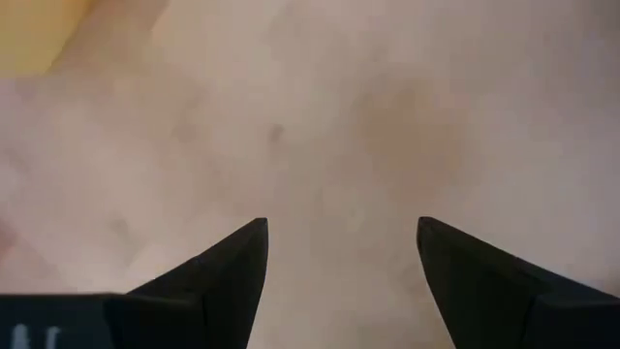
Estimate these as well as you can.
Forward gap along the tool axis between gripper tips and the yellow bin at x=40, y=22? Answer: 3.0 inches
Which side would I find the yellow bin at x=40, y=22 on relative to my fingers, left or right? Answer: left
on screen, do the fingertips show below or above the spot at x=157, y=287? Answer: above
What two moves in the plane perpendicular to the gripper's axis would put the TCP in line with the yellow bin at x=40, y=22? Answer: 5.8 inches left / 2.9 inches up
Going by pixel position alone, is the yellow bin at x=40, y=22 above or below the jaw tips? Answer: above
